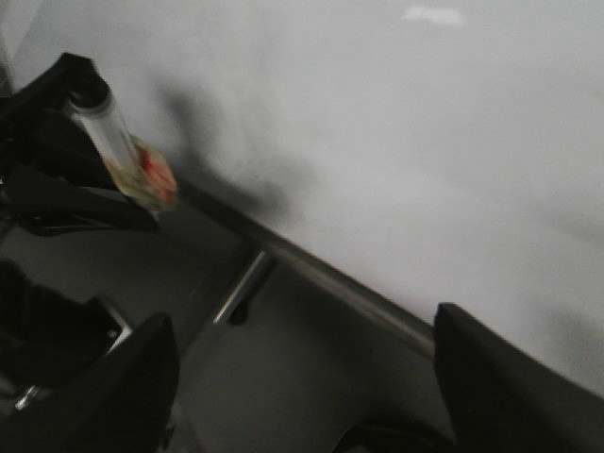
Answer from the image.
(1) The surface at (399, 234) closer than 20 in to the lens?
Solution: yes
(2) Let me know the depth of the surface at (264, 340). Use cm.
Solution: Around 135.4 cm.
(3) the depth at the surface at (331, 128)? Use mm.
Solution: Maybe 247 mm.
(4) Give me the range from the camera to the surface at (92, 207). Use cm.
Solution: I'd estimate 23.8 cm.
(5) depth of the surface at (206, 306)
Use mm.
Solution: Maybe 1474 mm.
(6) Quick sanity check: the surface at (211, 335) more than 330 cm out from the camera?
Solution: no
